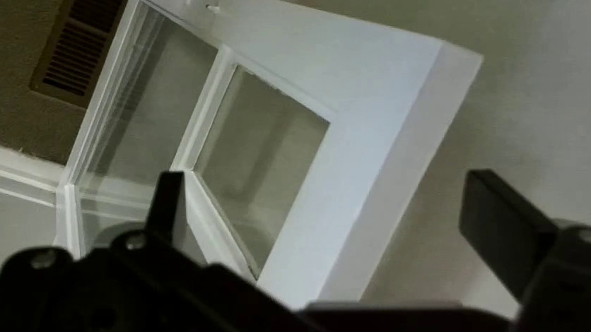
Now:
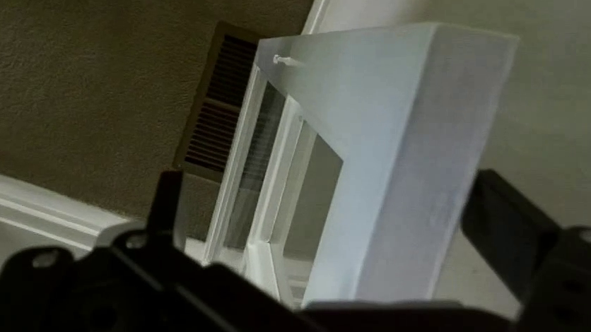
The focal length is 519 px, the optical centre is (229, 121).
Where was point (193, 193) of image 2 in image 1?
[50, 115]
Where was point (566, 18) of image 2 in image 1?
[441, 1]
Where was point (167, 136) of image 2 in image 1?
[24, 55]
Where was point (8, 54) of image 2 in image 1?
out of view
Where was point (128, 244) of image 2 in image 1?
on the gripper
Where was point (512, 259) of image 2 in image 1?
on the gripper
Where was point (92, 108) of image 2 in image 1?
out of view
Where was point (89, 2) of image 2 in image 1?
out of view
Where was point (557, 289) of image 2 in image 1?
on the gripper
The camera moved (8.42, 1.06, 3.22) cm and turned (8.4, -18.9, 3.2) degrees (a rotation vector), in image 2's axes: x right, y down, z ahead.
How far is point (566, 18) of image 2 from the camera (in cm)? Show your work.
Same point in image 1: (441, 1)
Lens distortion: small
Without the rotation = (441, 1) rotated by (-8.4, 18.9, -3.2) degrees = (664, 43)
Parallax in x = 664 - 566 = 98 px
Pixels from centre = 664 - 229 = 435 px
Depth = (focal length * move right - pixels from centre * move ahead) / parallax = (519 * 8.42 - 435 * 3.22) / 98 = (4369.98 - 1400.7) / 98 = 2969.28 / 98 = 30.3 cm
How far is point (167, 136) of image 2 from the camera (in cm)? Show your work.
Same point in image 1: (24, 55)
Lens distortion: small
Without the rotation = (24, 55) rotated by (-8.4, 18.9, -3.2) degrees = (205, 140)
Parallax in x = 205 - 167 = 38 px
Pixels from centre = 205 - 229 = -24 px
Depth = (focal length * move right - pixels from centre * move ahead) / parallax = (519 * 8.42 - (-24) * 3.22) / 38 = (4369.98 - (-77.28)) / 38 = 4447.26 / 38 = 117.0 cm
